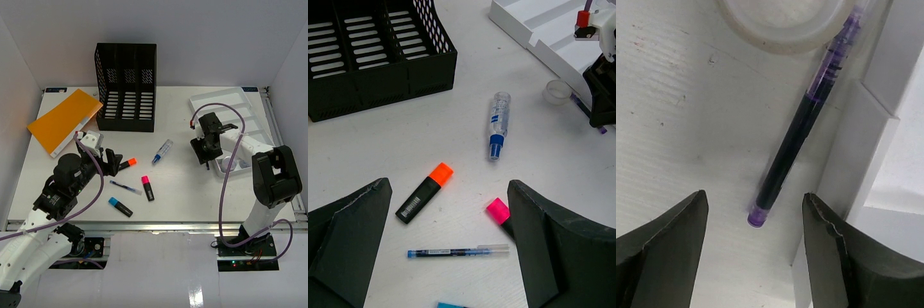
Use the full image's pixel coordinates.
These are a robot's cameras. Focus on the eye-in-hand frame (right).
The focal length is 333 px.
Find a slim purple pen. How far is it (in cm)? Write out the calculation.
Location: (806, 120)
Edges: (750, 224), (861, 6)
Apparent span = √((861 − 750)² + (224 − 6)²) = 245 px
Real span ≈ 12.0 cm
Distance = focal length × real span / apparent span = 333 × 12.0 / 245 = 16.3 cm
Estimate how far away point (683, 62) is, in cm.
13.9
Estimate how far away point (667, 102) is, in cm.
14.8
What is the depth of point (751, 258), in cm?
20.2
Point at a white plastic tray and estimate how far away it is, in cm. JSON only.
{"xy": [912, 57], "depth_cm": 10.4}
